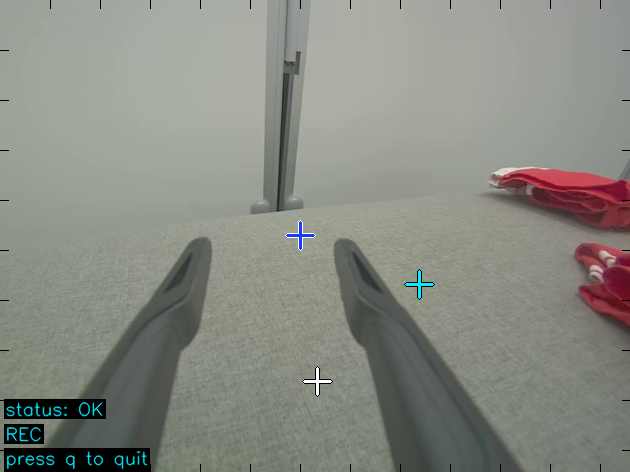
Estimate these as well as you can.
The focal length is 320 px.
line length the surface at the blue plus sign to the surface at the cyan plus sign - 10.7 cm.
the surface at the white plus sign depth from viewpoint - 16.2 cm.
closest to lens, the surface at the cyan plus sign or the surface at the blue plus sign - The surface at the cyan plus sign.
